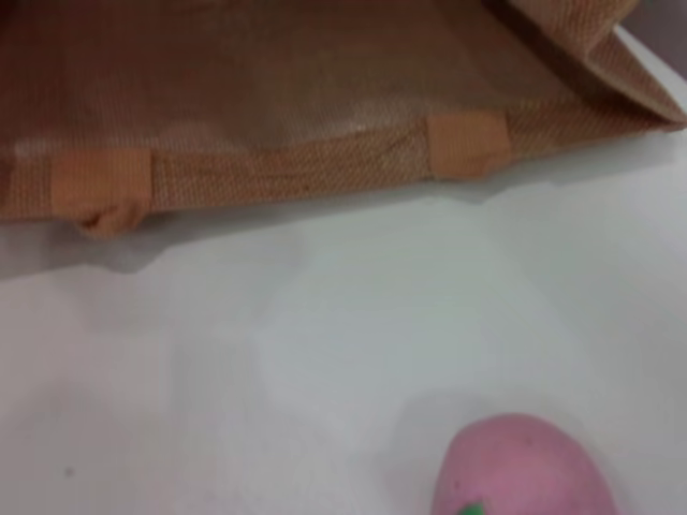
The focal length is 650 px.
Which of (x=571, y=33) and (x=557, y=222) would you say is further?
(x=557, y=222)

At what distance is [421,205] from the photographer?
0.965ft

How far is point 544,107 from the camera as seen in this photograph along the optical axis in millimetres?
304

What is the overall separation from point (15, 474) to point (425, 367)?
0.15 metres

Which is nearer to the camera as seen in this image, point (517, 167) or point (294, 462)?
point (294, 462)

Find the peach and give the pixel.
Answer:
(526, 472)

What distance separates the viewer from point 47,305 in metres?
0.25

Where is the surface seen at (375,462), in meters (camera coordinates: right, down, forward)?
(0.009, 0.073, 0.232)

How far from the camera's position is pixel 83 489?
0.22 meters

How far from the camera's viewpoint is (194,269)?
0.27 metres

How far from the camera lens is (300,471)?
0.750 feet

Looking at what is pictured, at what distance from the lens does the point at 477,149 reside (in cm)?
29.0

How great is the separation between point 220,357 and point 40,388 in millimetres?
64

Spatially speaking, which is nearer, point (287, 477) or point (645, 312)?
point (287, 477)

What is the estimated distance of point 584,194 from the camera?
305mm

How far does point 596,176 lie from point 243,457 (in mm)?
206

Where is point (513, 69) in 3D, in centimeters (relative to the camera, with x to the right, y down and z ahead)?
(7.8, -9.2, 31.5)

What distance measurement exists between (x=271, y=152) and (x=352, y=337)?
0.09 metres
